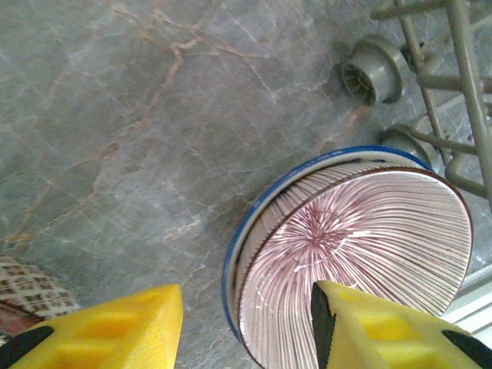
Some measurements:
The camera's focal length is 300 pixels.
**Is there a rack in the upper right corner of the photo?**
Yes, there is.

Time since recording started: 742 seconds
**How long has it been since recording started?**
It has been 742 seconds since recording started.

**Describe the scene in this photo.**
A bowl with fine pinkish lines inside rests on a blue-rimmed white dish on a grey, marble-like surface. A grey rack stands in the upper right, and something with a brown and white pattern shows at the lower left. Two yellow gripper fingers reach in from the bottom.

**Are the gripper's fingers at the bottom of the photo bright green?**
No, they are yellow.

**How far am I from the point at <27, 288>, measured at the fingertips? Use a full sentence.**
The point at <27, 288> lies roughly 8.3 cm from the fingertips.

